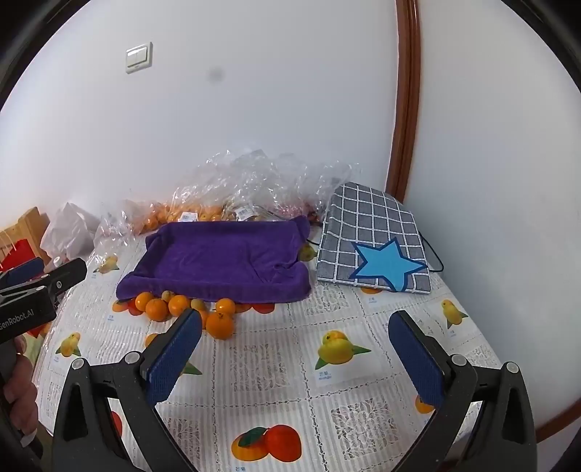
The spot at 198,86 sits 45.6 centimeters from the camera.
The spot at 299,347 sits 30.3 centimeters from the camera.
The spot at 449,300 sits 36.9 centimeters from the camera.
